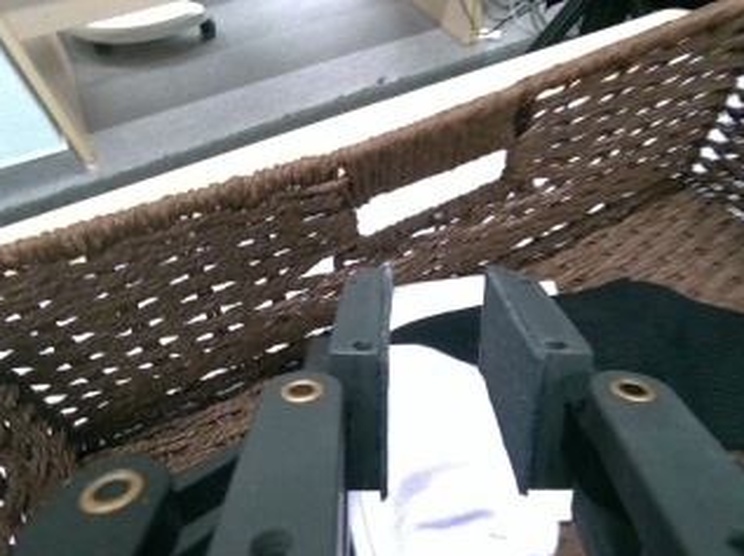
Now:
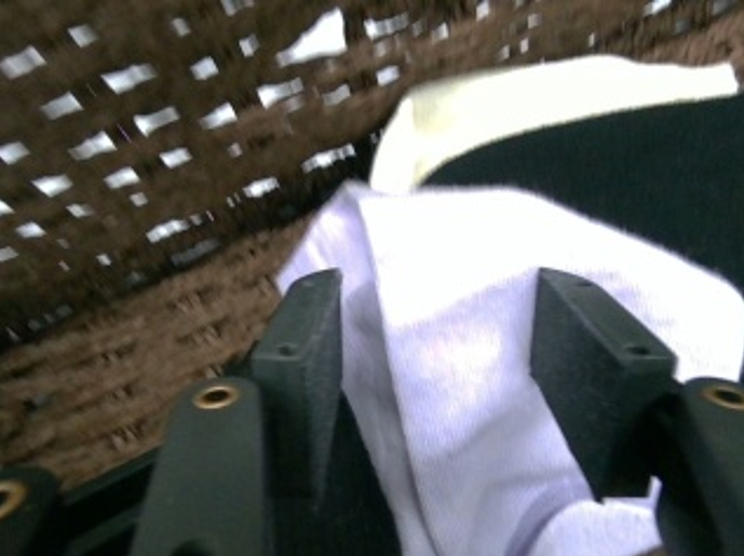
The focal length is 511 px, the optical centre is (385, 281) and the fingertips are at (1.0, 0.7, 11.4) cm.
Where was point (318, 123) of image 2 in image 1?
[316, 309]
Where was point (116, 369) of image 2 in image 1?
[172, 462]
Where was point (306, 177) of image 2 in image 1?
[306, 341]
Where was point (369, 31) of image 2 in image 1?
[346, 263]
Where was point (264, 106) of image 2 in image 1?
[287, 300]
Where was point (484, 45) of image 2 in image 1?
[412, 269]
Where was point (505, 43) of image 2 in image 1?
[426, 267]
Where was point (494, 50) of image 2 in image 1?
[419, 271]
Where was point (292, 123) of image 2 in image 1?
[301, 309]
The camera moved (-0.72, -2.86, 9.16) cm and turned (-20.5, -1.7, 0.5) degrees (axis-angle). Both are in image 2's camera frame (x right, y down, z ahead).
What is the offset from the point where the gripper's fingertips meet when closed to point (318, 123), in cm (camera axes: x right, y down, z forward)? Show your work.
Match in image 1: (316, 309)
Lens distortion: small, but the shift is too small to rely on once the turn is undone
Depth by eye ~ 13.5 cm
Right of the camera = (x - centre x) * depth / focal length = (318 - 385) * 13.5 / 511 = -1.8 cm
Down from the camera = (y - centre y) * depth / focal length = (123 - 281) * 13.5 / 511 = -4.2 cm
From the fingertips = (right, down, depth) - fingertips = (-1.8, -4.2, 13.5) - (1.0, 0.7, 11.4) = (-2.8, -4.9, 2.1) cm
Between the fingers? no
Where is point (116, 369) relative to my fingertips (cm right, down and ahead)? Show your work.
Match in image 1: (172, 462)
Lens distortion: small
Corrected for the turn = (172, 462) rotated by (20.5, 1.7, -0.5) degrees = (202, 273)
Shift in y = 273 - 369 = -96 px
Pixels from centre = 273 - 281 = -8 px
Depth = (focal length * move down - pixels from centre * move ahead) / shift = (511 * (-2.86) - (-8) * 9.16) / (-96) = (-1461.46 - (-73.28)) / (-96) = -1388.18 / (-96) = 14.5 cm
Right of the camera = (x - centre x) * depth / focal length = (116 - 385) * 14.5 / 511 = -7.6 cm
Down from the camera = (y - centre y) * depth / focal length = (369 - 281) * 14.5 / 511 = 2.5 cm
From the fingertips = (right, down, depth) - fingertips = (-7.6, 2.5, 14.5) - (1.0, 0.7, 11.4) = (-8.6, 1.8, 3.1) cm
Between the fingers? no
